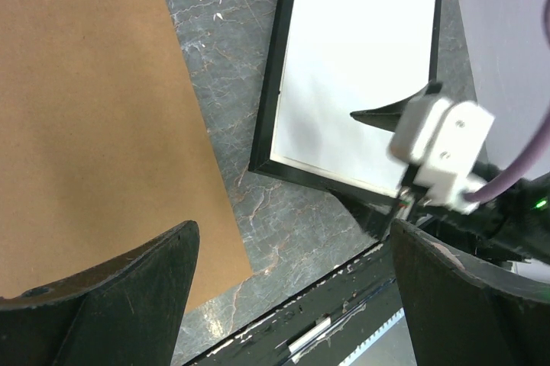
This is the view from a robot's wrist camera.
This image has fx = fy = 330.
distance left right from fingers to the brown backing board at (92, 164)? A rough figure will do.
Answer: Left 17cm.
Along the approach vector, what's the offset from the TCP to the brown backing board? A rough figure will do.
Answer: 11cm.
